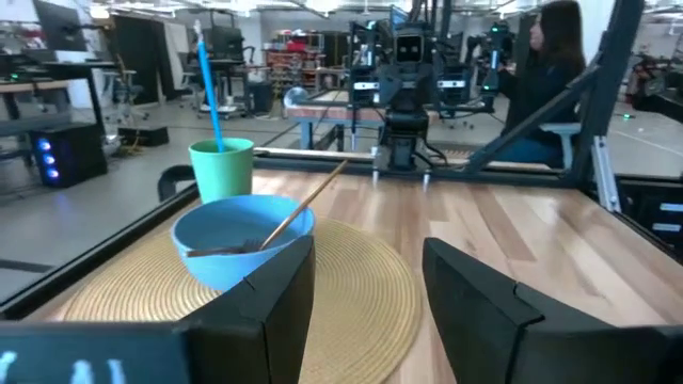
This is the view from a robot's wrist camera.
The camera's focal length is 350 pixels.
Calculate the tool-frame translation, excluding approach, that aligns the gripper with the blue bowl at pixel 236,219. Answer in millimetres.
Left by 152 mm / down by 128 mm.
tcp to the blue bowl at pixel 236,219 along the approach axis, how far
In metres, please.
0.315 m.
